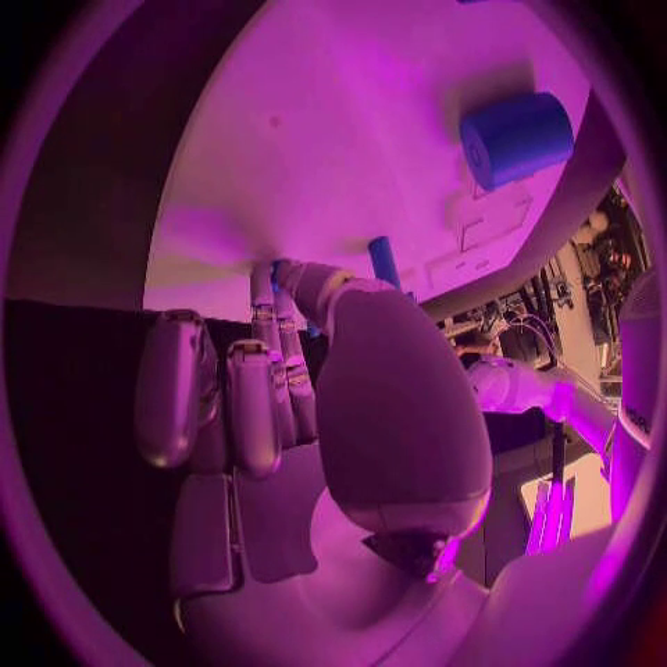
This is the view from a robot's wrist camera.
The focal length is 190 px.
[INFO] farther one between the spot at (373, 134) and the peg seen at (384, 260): the peg seen at (384, 260)
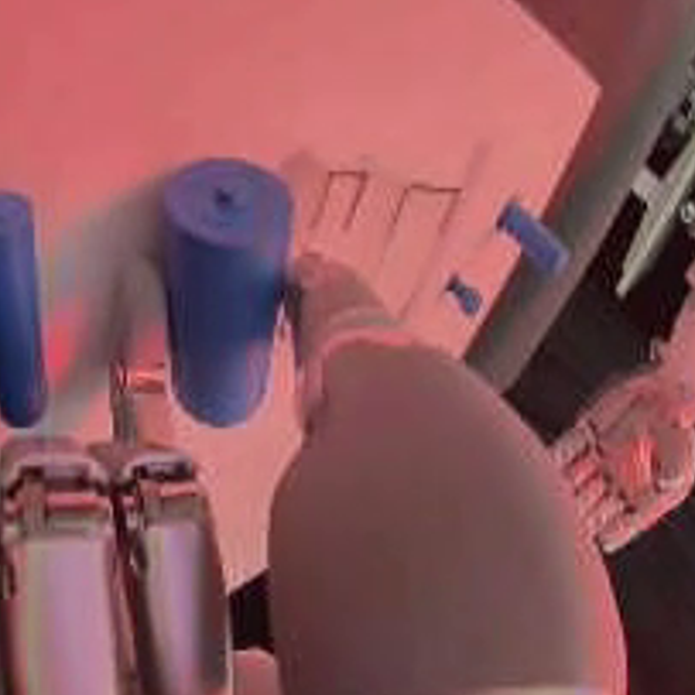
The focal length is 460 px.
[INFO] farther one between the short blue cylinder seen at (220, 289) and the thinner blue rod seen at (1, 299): the short blue cylinder
